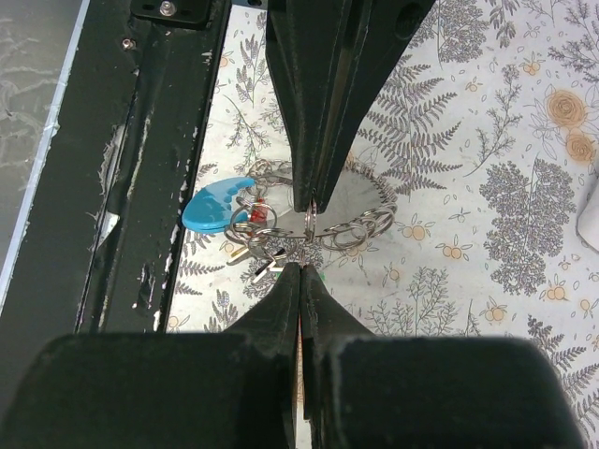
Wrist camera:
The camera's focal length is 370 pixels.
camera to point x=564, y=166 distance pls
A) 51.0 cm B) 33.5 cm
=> B
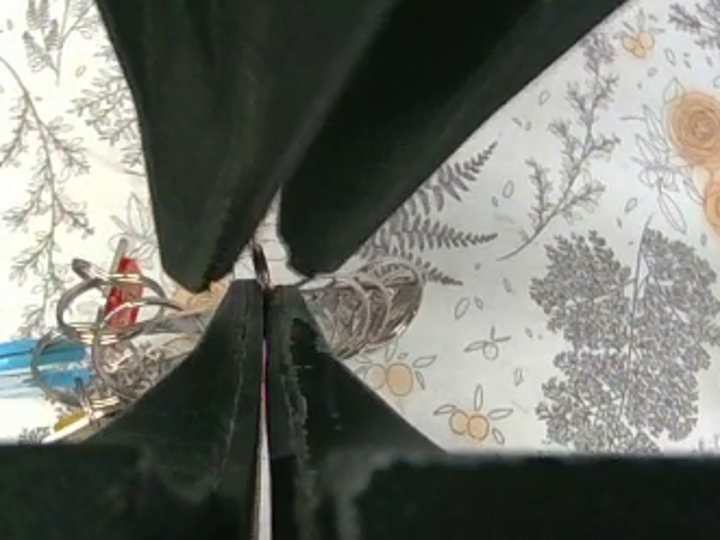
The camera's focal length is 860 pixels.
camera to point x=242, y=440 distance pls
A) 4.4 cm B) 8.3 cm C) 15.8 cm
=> B
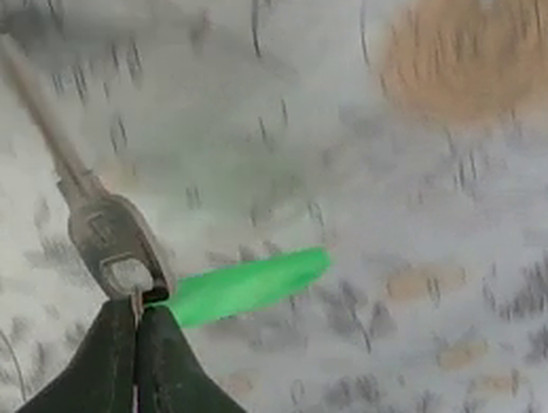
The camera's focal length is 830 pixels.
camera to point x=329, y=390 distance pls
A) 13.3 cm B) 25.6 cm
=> B
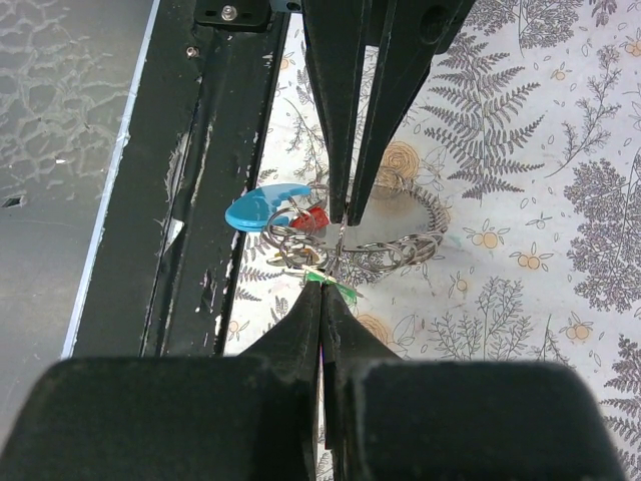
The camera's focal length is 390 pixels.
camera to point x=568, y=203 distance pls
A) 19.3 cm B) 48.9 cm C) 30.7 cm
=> C
